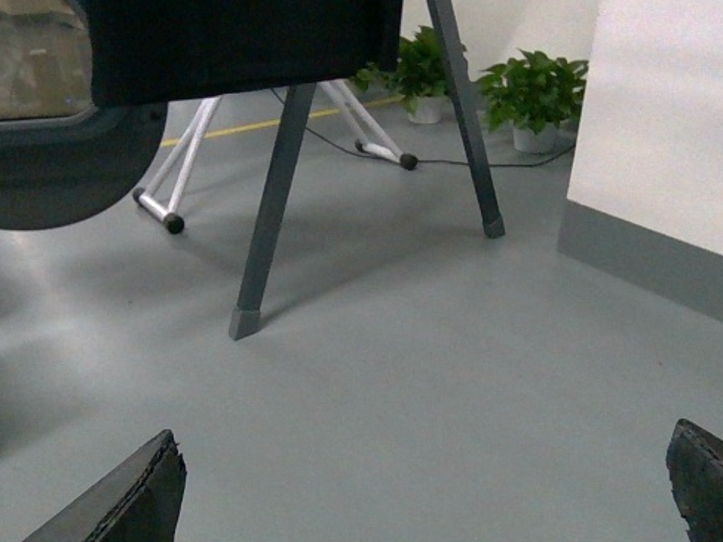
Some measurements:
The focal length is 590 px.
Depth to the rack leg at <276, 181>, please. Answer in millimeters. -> 978 millimeters.
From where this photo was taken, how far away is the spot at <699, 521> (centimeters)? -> 8.8 centimeters.
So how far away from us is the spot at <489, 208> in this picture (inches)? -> 52.2 inches.
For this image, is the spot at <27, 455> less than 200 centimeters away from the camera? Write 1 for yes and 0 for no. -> 1
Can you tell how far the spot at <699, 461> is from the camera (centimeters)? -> 8.9 centimeters.
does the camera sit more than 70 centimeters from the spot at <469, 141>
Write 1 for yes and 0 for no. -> 1
